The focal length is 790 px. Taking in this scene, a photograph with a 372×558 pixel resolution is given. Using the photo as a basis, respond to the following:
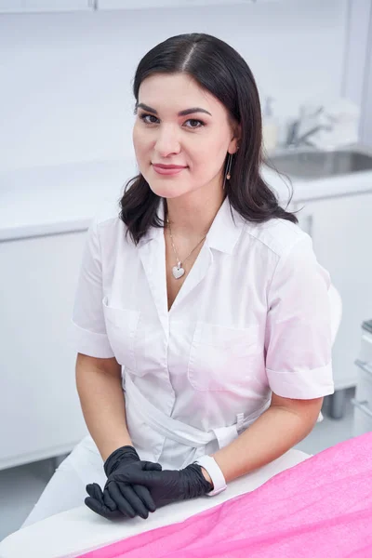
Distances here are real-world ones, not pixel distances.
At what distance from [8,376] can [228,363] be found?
1.06m

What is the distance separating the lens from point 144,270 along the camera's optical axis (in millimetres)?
1480

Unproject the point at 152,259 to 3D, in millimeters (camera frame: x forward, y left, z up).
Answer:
(1481, 62, 36)

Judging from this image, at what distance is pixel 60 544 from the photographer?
3.62 feet

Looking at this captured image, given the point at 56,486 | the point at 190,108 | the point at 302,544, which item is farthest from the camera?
the point at 56,486

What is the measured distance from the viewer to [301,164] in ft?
9.59

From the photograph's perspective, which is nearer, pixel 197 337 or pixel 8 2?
pixel 197 337

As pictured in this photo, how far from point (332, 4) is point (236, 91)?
5.69ft

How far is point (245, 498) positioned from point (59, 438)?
4.37 ft

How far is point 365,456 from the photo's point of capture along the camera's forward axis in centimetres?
124

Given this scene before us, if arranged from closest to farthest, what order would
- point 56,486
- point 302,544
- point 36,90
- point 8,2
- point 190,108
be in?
point 302,544
point 190,108
point 56,486
point 8,2
point 36,90

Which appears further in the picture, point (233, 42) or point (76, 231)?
point (233, 42)

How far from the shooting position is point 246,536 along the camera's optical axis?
109 cm

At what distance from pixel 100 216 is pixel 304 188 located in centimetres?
105

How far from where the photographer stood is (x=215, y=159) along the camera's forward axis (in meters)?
1.35

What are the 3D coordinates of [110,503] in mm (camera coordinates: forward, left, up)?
(1203, 116, -342)

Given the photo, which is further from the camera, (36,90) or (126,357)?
(36,90)

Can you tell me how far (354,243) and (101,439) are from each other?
1.38 m

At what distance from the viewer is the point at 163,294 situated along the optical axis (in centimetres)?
145

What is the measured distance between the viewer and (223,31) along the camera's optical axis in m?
2.73

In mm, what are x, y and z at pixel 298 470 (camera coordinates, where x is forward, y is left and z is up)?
(1217, -174, -295)

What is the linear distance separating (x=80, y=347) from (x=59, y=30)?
1.29m

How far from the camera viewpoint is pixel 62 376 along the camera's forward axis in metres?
2.35
